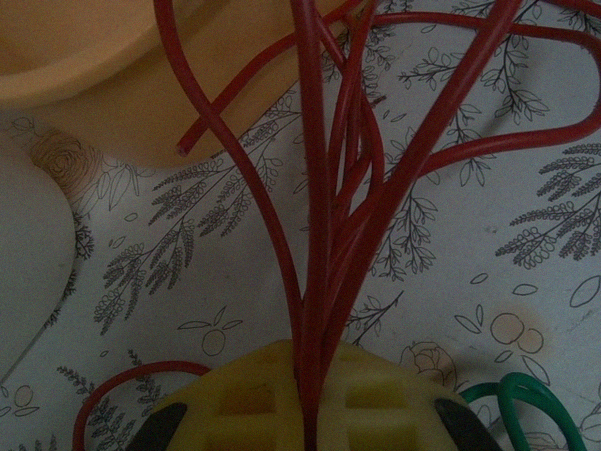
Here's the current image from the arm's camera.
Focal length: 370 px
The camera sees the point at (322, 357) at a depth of 2.7 inches.
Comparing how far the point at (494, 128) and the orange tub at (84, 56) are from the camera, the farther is the point at (494, 128).
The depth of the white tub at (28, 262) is 4.4 inches.
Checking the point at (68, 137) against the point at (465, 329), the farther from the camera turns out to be the point at (68, 137).
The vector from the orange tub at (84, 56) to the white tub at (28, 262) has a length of 2.9 inches.
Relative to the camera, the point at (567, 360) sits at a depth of 3.7 inches.
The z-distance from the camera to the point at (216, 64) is 3.8 inches.
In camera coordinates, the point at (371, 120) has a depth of 4.3 inches.
